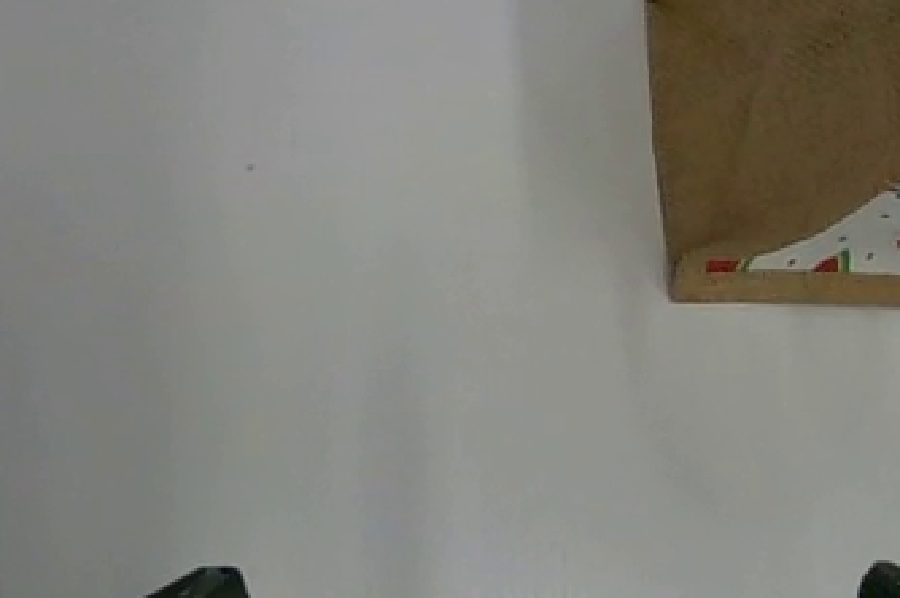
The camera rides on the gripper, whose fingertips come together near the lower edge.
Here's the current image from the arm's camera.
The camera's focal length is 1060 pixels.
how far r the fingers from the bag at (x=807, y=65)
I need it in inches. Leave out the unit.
10.4
